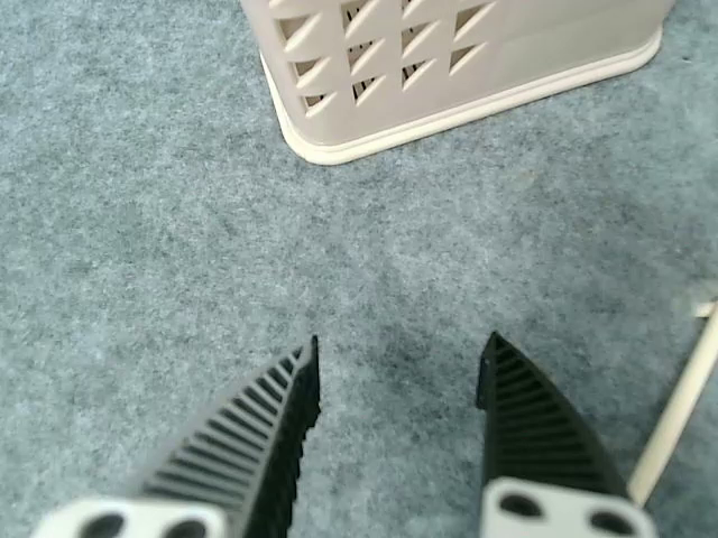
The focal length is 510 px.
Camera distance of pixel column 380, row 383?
Roughly 16 centimetres.

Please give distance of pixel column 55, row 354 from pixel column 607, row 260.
Roughly 18 centimetres.

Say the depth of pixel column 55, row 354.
Roughly 17 centimetres.

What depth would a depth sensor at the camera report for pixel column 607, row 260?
Roughly 16 centimetres.

